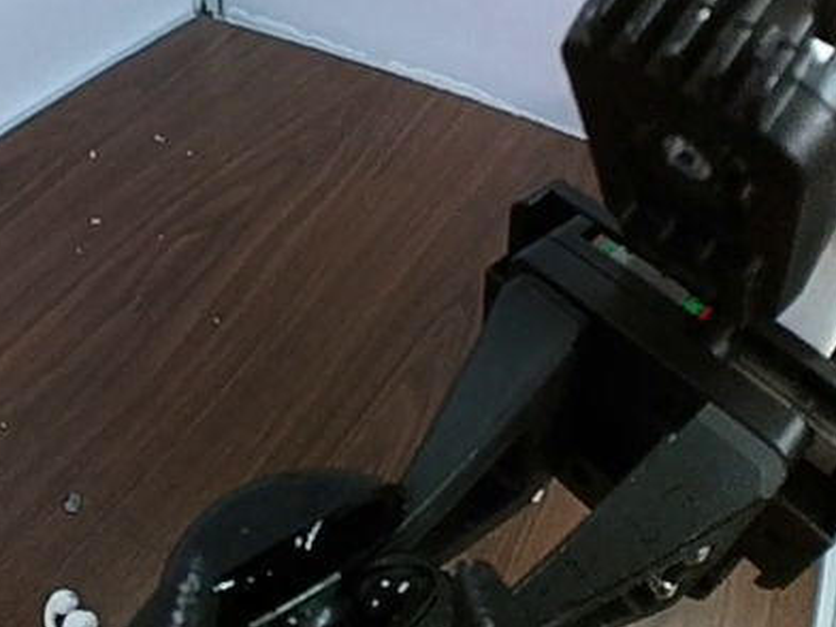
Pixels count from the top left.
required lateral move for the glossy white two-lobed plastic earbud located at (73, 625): left
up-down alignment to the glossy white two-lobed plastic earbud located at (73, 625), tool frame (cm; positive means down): 20.4
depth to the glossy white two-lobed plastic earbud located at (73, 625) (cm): 28.7
